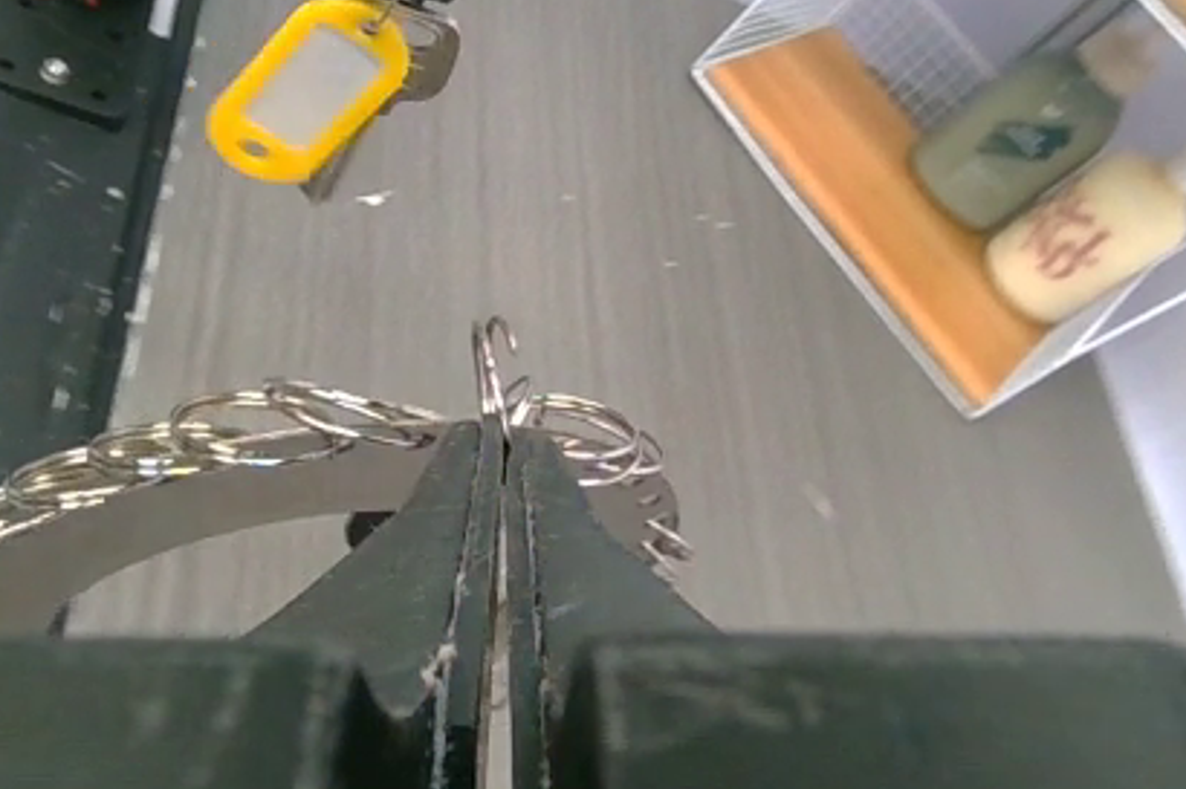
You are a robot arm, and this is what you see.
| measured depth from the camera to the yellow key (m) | 0.20 |
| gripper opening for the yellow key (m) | 0.02 |
